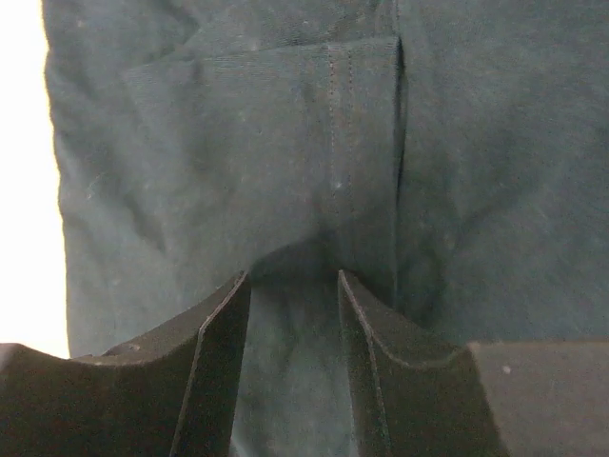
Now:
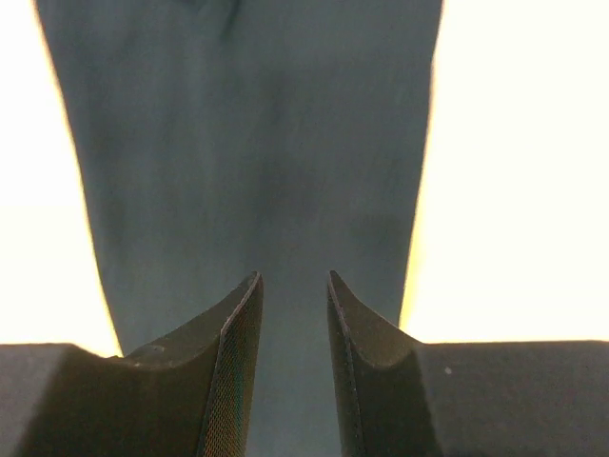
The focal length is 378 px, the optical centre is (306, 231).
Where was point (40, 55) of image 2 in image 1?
out of view
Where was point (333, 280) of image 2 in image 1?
on the gripper
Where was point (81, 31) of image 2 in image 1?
out of view
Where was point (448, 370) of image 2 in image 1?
on the gripper
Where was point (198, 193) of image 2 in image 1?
out of view
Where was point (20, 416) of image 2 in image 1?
on the gripper
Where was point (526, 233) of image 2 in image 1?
out of view
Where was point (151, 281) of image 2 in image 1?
out of view
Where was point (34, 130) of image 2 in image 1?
out of view
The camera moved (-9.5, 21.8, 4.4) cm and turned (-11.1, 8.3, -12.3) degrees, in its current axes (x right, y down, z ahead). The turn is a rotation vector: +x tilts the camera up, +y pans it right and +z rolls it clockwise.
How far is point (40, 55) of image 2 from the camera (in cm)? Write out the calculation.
Match in image 1: out of view, so can't triangulate
Depth by eye ≈ 22.6 cm
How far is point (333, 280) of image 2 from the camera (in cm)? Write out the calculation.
Match in image 1: it moves with the camera, so can't triangulate
Depth by eye ≈ 13.6 cm
